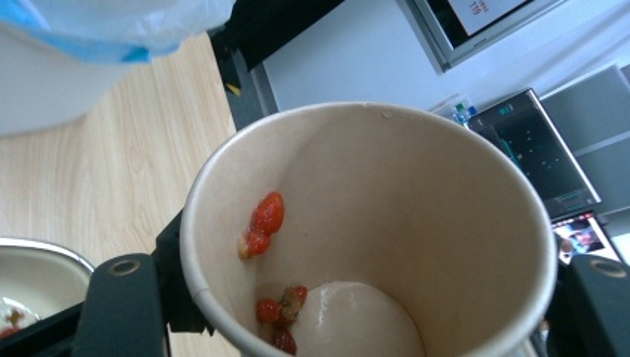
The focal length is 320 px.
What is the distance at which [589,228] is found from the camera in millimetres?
1345

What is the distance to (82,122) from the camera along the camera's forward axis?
0.336 metres

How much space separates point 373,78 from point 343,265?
4.772 feet

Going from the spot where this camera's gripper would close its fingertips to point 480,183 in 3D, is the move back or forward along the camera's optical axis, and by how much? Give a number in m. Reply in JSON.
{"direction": "back", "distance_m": 0.024}

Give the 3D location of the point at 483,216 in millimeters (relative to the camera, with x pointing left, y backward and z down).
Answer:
(-46, -87, 10)

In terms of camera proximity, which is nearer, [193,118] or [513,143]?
[193,118]

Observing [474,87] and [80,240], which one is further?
[474,87]

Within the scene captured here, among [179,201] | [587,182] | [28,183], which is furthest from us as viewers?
[587,182]

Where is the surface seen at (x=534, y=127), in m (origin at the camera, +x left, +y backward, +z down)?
(-1.037, -1.511, -0.241)

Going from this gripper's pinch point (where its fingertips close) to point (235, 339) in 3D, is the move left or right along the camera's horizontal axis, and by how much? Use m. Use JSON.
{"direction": "left", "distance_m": 0.022}

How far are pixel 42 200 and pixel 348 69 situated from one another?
145.2 centimetres

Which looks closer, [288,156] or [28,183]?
[288,156]

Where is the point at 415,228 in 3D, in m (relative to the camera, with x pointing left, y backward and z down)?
(-0.038, -0.122, 0.019)

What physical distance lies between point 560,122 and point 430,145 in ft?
6.629

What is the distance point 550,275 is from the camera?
0.201 ft

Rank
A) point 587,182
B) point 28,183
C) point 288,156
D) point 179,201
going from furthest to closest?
point 587,182 → point 179,201 → point 28,183 → point 288,156

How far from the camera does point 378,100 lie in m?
1.482

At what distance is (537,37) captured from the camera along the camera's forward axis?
45.60 inches

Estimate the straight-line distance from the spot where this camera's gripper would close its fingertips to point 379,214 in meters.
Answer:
0.029

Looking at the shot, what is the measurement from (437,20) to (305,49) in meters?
0.670

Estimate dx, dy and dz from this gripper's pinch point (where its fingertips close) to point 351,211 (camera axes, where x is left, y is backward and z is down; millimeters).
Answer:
(-7, -23, 8)

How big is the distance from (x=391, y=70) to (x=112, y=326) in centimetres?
153.1

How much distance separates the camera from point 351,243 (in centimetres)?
14.5

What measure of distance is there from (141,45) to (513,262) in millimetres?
237

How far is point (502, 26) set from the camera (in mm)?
1209

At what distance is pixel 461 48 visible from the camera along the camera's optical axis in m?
1.286

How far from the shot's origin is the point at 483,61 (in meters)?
1.251
